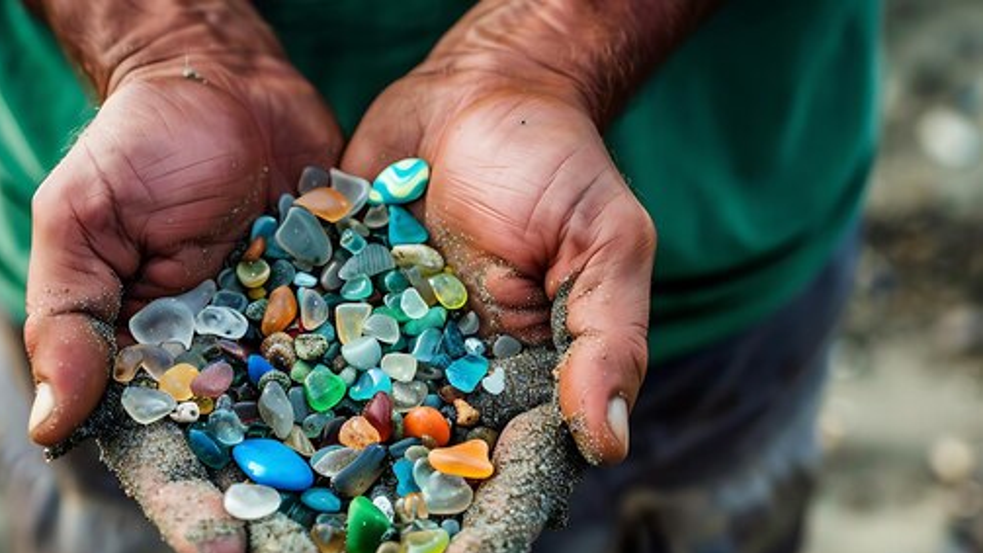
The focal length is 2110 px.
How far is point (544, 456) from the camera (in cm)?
64.6
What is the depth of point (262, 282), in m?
0.72
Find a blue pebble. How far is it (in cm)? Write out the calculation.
Pixel: (272, 464)
Edges: (235, 448), (311, 481)
Apparent size = √((311 - 235)² + (481 - 448)²) = 83 px
Real size ≈ 2.6 cm
Depth = focal length × real size / apparent size = 2110 × 2.6 / 83 = 66.1 cm
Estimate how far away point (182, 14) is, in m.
0.74
